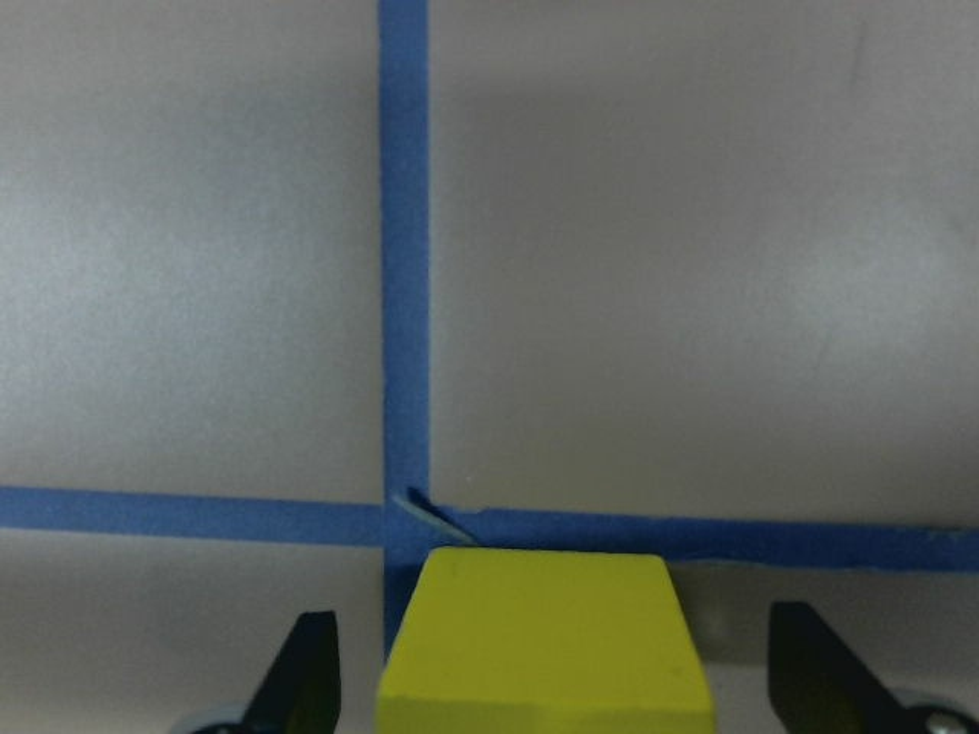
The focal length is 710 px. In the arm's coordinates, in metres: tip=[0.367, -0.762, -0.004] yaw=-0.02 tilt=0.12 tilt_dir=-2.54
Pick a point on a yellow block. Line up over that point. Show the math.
Yellow block: at (546, 639)
Going straight down, the gripper lands at: (548, 614)
Gap right in the image ≈ 0.000 m
Gap up in the image ≈ 0.013 m (as if seen from straight overhead; perspective puts the point's pixel below the landing spot)
Image right, in the arm's axes = (cos(yaw), sin(yaw)) = (cos(-0.02), sin(-0.02)) = (1.000, -0.020)
Image up, in the arm's axes = (-sin(yaw), cos(yaw)) = (0.020, 1.000)
Move = gap right · image right + gap up · image up = 0.000 · (1.000, -0.020) + 0.013 · (0.020, 1.000) = (0.000, 0.013) m
Target = tip + move = (0.367, -0.762) + (0.000, 0.013) = (0.367, -0.749) m
Distance to move = √(0.000² + 0.013²) = 0.013 m
Lined up already (within 0.02 m)? 0.013 < 0.02, so yes
